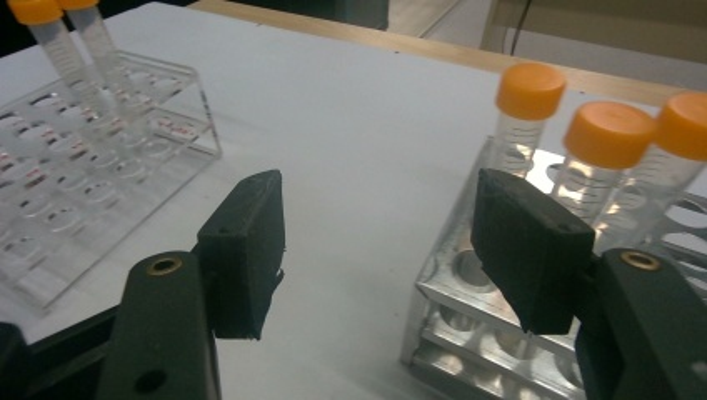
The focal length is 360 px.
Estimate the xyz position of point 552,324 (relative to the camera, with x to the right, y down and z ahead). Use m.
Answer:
(0.042, 0.026, 0.077)

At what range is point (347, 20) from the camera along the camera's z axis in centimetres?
155.8

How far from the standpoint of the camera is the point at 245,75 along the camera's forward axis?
1.272ft

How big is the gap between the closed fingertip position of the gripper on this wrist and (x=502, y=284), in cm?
3.9

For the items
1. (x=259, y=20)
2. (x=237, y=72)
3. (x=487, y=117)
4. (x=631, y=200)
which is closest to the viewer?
(x=631, y=200)

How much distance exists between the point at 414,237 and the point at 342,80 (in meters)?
0.212

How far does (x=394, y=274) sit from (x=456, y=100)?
0.688 feet

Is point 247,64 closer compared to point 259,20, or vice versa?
point 247,64

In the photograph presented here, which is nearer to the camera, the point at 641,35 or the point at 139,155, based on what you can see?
the point at 139,155

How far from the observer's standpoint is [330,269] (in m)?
0.218

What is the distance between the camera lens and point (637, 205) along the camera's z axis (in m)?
0.126

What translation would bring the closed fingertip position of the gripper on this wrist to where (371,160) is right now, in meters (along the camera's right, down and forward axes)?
(0.005, -0.037, 0.176)

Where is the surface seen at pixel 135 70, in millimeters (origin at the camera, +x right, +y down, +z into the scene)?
(-151, -90, 250)

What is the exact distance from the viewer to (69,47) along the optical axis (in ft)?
0.722

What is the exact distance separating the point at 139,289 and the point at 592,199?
125 mm

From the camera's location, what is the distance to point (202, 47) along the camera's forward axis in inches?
17.17

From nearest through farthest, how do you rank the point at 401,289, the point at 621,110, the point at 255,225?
the point at 255,225 < the point at 621,110 < the point at 401,289

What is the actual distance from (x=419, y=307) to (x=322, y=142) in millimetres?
195

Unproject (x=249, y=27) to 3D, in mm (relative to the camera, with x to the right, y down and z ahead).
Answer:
(-138, -230, 480)

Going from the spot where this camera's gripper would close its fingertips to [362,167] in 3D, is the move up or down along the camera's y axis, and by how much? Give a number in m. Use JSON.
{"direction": "up", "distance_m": 0.032}

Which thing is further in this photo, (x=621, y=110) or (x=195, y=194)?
(x=195, y=194)

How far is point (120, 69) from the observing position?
9.69 inches

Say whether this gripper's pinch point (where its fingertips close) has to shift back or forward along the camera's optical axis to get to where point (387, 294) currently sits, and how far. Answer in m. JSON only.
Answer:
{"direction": "forward", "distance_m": 0.094}

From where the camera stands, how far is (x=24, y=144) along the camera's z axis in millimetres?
191

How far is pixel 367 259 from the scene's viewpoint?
22.3 cm

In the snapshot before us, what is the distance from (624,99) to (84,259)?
1.671 feet

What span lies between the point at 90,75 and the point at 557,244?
0.287m
